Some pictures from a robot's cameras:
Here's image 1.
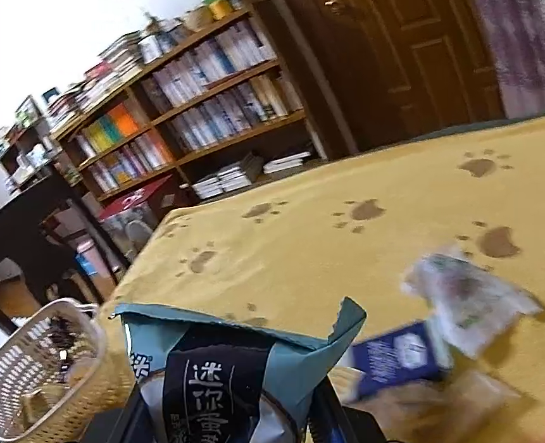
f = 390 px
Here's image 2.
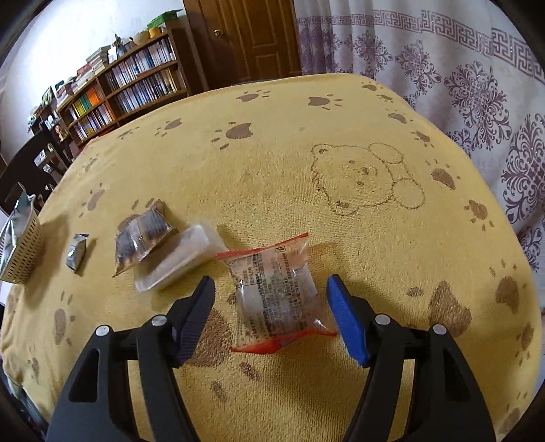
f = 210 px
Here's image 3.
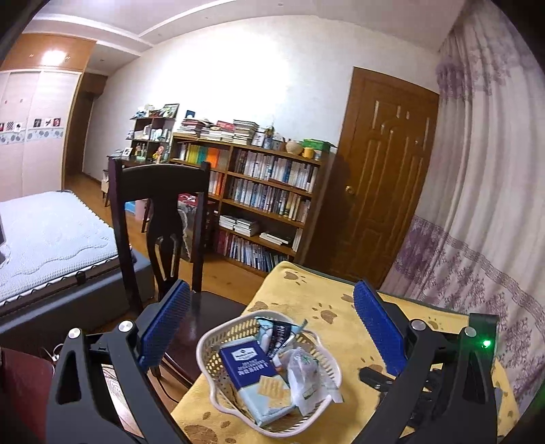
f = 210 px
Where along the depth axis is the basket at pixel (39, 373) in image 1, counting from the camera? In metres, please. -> about 0.4m
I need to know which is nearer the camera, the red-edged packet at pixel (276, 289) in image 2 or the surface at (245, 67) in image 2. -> the red-edged packet at pixel (276, 289) in image 2
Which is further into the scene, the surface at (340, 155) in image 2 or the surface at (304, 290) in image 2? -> the surface at (340, 155) in image 2
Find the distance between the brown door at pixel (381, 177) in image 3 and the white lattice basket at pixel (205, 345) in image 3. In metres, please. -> about 1.8m
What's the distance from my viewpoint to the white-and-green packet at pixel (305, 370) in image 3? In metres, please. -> about 0.2m
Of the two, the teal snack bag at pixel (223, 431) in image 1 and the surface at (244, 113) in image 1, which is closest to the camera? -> the teal snack bag at pixel (223, 431) in image 1
